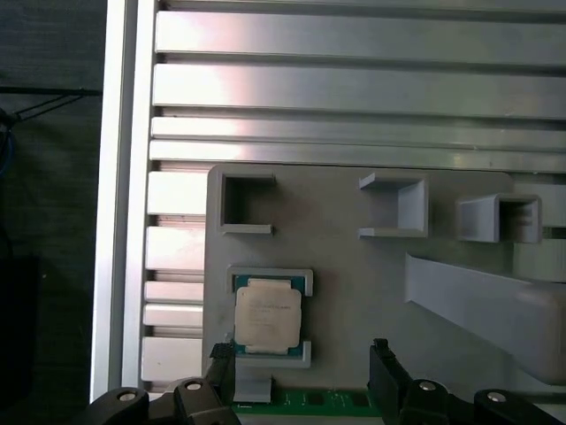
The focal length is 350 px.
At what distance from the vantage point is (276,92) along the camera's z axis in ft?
0.842

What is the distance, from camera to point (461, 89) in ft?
0.841

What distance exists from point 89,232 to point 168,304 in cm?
100.6

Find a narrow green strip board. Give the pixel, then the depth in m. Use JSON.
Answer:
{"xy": [302, 403], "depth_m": 0.227}

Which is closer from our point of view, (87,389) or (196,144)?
(196,144)

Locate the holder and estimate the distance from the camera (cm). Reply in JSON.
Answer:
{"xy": [354, 292], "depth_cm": 24.5}

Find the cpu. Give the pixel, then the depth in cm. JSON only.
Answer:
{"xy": [267, 314], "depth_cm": 22.9}

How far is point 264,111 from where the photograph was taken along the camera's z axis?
10.14 inches

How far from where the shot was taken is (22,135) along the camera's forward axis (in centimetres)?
112.6

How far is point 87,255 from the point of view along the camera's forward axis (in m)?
1.106

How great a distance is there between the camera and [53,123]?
112.8 centimetres

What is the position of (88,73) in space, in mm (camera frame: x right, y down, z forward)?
(-629, -468, 1136)

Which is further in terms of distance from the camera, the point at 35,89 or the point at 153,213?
the point at 35,89

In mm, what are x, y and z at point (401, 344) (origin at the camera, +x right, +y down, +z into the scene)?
(85, 90, 245)

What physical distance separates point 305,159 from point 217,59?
0.332 feet

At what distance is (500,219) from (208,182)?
0.663ft

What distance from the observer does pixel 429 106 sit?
0.256 metres

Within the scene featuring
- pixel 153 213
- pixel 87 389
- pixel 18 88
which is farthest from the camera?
pixel 87 389

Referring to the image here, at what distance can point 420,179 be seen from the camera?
209mm

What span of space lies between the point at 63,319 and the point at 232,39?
3.787 ft
